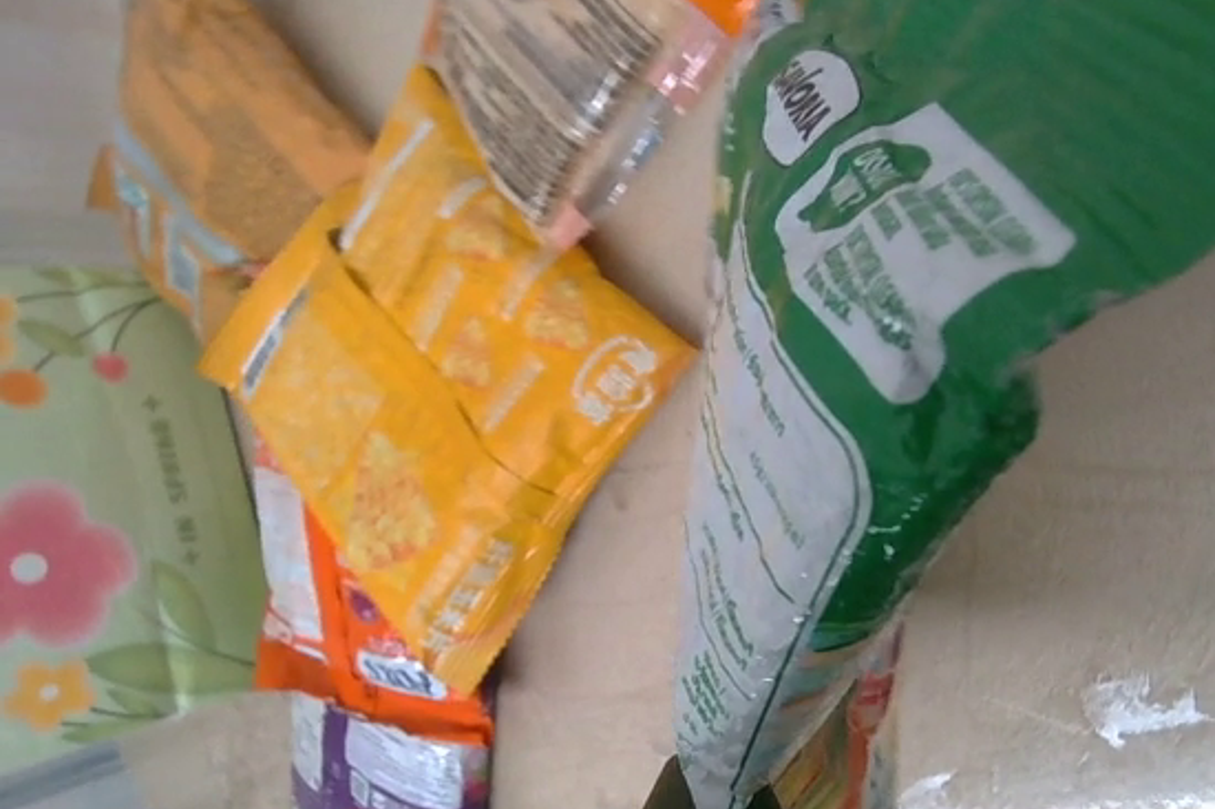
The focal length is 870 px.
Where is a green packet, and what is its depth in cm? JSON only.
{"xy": [129, 549], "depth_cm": 37.1}
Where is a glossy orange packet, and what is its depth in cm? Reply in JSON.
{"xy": [228, 146], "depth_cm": 29.6}
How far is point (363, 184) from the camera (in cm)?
26.0
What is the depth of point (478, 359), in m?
0.240
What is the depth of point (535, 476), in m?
0.236
